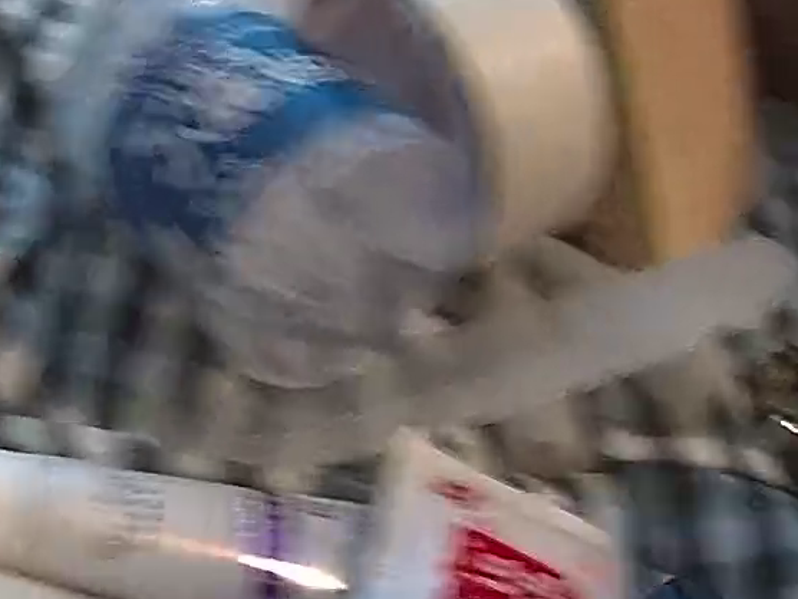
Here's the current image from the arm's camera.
Prompt: Is the plastic bottle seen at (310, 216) too wide to fit between the fingers when they open to 3 inches?
A. Yes
B. No
Response: B. No

Prompt: State whether the plastic bottle lies to the right or left of the beige tape roll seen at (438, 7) as seen in the image.
A. left
B. right
Response: A. left

Prompt: Judging by the image, which way, down or up, should the beige tape roll go to reach the plastic bottle?
A. down
B. up
Response: A. down

